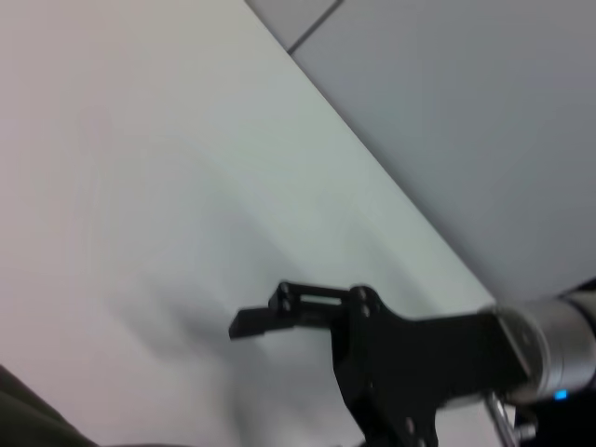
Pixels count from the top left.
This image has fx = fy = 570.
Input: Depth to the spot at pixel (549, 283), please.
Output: 0.61m
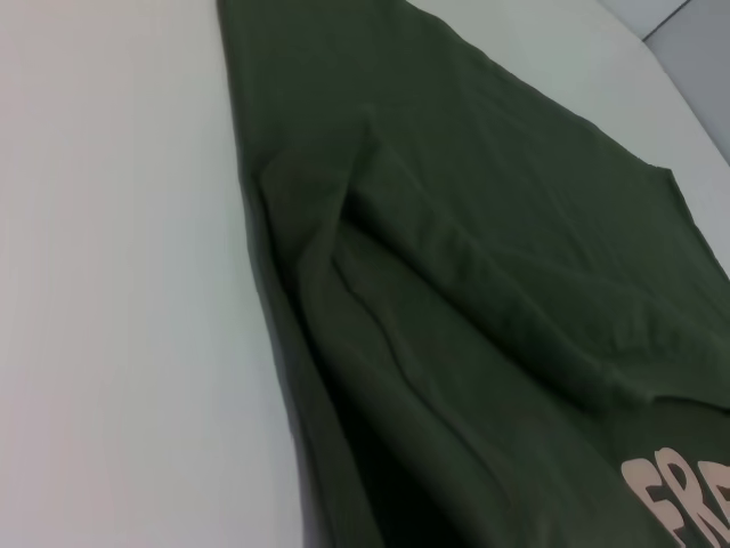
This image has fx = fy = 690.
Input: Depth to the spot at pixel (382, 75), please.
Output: 0.39m
